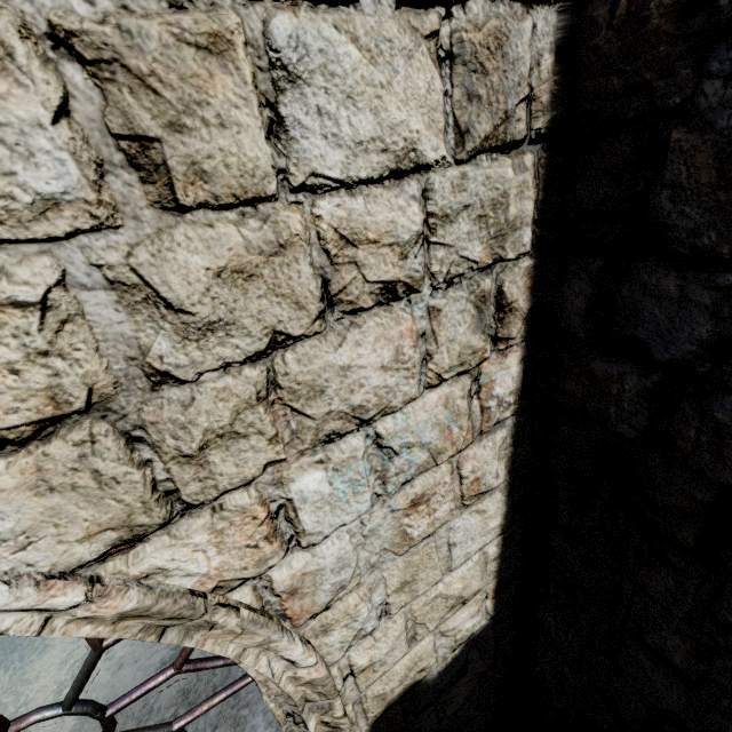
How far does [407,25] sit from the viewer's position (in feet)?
3.38

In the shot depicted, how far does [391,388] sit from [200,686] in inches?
566

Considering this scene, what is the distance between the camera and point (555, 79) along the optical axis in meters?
1.35

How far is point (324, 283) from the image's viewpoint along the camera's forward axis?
3.77 feet

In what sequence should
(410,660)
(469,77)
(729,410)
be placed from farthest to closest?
(410,660)
(729,410)
(469,77)

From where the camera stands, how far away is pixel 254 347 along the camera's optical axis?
3.61 feet

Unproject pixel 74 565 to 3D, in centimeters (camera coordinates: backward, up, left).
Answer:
(-104, -57, 82)

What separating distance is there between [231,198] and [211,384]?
1.69 feet

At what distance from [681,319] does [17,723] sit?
2796 mm

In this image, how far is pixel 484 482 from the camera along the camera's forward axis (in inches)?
78.5

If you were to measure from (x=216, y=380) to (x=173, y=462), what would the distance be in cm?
28

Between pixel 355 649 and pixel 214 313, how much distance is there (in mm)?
1849

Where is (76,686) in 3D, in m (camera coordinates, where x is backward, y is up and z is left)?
(-1.37, -1.20, 1.09)

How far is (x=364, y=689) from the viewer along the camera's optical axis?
2.04 metres

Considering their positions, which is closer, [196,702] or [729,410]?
[729,410]

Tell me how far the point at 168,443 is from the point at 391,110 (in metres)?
1.18

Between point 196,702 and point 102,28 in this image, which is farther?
point 196,702

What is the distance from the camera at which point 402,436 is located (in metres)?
1.55

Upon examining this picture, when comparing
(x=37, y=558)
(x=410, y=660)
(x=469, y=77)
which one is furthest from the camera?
(x=410, y=660)

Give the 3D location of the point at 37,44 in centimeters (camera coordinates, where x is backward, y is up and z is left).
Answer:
(-70, 61, 63)

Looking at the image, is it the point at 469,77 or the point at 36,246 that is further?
the point at 469,77

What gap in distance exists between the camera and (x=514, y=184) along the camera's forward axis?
1.42 meters

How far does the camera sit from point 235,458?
1.18 m
